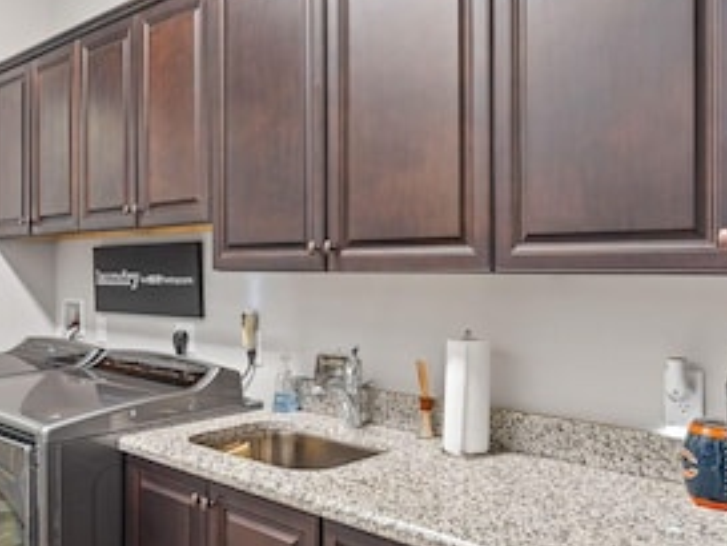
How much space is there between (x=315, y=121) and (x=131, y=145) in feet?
3.07

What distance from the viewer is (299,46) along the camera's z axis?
201 centimetres

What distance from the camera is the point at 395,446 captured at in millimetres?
2033

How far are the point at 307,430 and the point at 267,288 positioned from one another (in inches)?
23.8

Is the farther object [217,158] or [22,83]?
[22,83]

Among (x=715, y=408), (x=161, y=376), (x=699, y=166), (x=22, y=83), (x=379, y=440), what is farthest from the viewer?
(x=22, y=83)

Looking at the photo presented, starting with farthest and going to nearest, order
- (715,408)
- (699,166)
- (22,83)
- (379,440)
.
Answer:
(22,83)
(379,440)
(715,408)
(699,166)

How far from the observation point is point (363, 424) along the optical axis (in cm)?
225

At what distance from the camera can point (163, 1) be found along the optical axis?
8.09 feet

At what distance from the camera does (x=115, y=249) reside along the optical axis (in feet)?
10.7

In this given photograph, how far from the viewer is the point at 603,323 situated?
1.81 metres

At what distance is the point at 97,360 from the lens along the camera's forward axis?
9.90 feet

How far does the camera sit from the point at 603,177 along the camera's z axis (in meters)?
1.46

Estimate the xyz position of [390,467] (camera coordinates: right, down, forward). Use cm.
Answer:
(6, 46, 182)

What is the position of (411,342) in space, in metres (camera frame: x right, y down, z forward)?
(0.14, 0.20, 2.22)

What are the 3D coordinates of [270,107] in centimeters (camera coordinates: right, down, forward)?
(-26, -45, 209)

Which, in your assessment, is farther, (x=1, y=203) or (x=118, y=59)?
(x=1, y=203)

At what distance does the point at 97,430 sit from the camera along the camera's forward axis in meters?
2.06

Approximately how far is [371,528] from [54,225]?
2142 millimetres

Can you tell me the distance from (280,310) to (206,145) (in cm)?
63

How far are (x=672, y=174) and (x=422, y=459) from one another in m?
0.91

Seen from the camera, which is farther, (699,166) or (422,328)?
(422,328)

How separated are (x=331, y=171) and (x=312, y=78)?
0.83ft
